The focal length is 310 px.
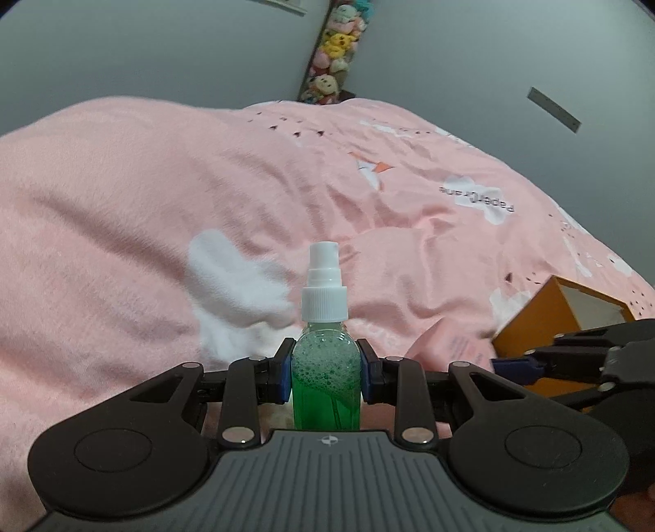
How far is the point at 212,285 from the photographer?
0.540ft

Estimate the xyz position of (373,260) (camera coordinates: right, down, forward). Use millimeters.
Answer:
(44, -13, 298)

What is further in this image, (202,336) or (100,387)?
(202,336)

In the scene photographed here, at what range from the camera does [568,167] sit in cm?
157.9

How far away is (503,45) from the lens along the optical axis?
135.9 cm

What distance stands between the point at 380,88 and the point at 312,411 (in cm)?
228.6

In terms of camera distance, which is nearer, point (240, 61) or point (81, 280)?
point (81, 280)

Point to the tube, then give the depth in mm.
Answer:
(450,343), 163 mm

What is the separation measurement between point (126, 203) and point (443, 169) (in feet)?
2.14

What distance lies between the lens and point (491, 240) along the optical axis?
15.77 inches

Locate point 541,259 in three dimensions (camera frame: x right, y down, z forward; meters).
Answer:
(0.421, -0.029, 0.501)

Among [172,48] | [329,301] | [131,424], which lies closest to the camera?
[131,424]

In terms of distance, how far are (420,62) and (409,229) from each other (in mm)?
1988

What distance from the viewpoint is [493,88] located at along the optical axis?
1.57 meters

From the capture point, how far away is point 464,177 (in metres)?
0.63

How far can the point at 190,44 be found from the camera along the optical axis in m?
0.95

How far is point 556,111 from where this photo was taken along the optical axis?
1432 millimetres

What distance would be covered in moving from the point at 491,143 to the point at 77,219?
2276 mm

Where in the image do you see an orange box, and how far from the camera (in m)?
(544, 319), 0.252 m

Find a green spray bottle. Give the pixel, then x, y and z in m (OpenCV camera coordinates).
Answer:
[326,380], at (-0.001, 0.045, 0.122)

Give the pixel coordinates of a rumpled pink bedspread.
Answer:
(204, 184)
